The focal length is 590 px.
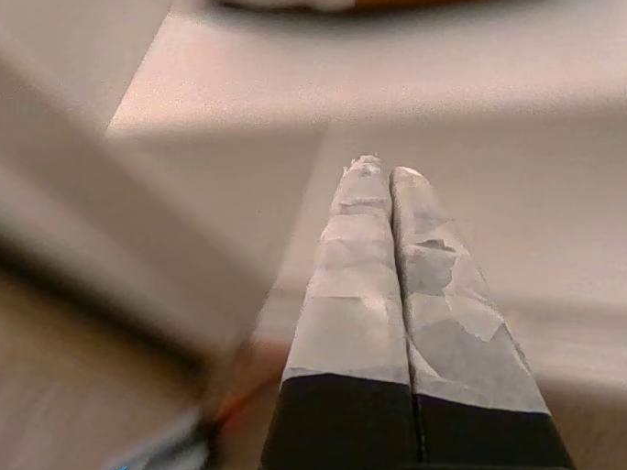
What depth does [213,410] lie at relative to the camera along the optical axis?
3.627ft

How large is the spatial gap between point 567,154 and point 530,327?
12.03 inches

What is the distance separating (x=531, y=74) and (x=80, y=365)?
750mm

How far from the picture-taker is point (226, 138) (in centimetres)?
93.4

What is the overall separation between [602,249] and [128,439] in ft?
3.022

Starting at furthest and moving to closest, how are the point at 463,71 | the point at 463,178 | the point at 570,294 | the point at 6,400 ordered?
the point at 6,400 > the point at 463,178 > the point at 570,294 > the point at 463,71

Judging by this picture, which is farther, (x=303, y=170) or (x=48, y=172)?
(x=303, y=170)

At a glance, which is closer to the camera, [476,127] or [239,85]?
[239,85]

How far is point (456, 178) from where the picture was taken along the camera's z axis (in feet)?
3.399

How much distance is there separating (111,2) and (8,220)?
302mm

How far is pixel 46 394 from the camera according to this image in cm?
132.4

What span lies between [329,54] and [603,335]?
546 mm

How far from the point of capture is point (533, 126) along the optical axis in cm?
101.4

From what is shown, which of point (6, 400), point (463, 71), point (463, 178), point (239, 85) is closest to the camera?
point (463, 71)

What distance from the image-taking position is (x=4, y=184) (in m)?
0.685

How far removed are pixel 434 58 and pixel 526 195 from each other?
1.578 feet

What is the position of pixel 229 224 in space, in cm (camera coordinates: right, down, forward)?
(-13.6, -1.9, 97.2)

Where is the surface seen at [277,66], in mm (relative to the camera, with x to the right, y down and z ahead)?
(-40, -187, 651)

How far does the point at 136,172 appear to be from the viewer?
815mm

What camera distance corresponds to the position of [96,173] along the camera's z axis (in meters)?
0.762

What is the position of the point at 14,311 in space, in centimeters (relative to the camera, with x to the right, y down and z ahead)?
(-39.6, 10.0, 79.8)

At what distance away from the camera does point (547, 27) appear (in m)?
0.512

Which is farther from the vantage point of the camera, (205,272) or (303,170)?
(303,170)
